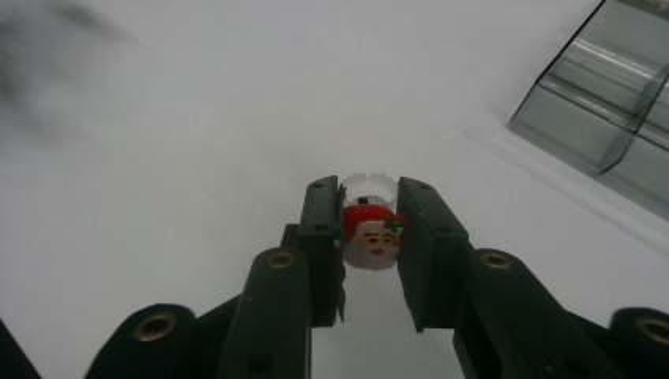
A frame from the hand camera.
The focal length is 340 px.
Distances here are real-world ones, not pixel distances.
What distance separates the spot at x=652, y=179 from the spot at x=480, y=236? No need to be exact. Roughly 0.12m.
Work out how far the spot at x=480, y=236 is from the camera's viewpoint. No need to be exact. Maybe 0.20m.
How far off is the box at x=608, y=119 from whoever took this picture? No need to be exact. The camera is 0.23m from the box at x=608, y=119.
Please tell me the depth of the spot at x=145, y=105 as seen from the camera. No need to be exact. 0.24m or so.
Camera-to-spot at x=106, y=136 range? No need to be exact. About 0.23m.
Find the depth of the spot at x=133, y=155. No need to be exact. That's 0.22m.
